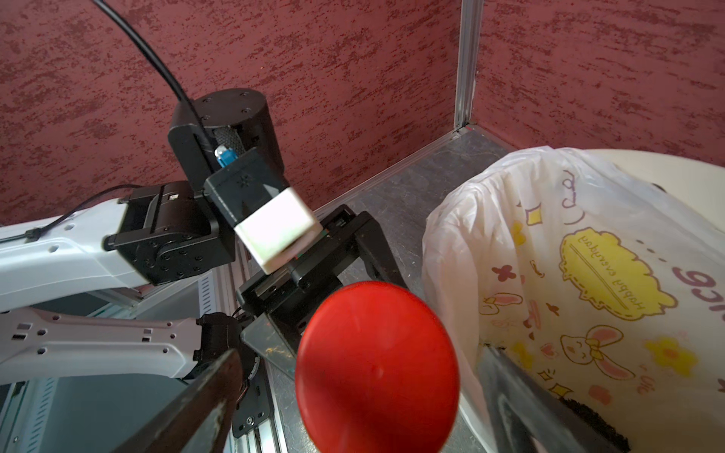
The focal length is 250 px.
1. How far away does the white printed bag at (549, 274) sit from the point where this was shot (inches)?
10.8
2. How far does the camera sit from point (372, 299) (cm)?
10.4
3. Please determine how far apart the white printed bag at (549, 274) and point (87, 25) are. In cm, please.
66.4
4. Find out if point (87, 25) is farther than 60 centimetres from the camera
Nope
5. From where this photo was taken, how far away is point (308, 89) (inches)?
21.1
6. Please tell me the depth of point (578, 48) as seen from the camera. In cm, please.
44.4
